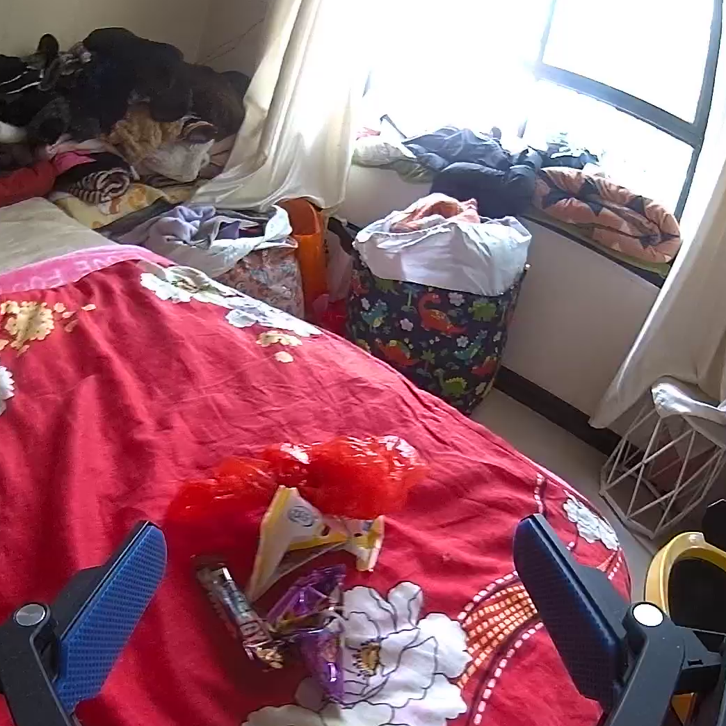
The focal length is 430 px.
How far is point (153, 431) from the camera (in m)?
0.301
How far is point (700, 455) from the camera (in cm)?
93.5
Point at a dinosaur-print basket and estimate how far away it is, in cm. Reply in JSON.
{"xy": [444, 338], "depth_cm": 114.9}
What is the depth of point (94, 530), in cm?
21.4
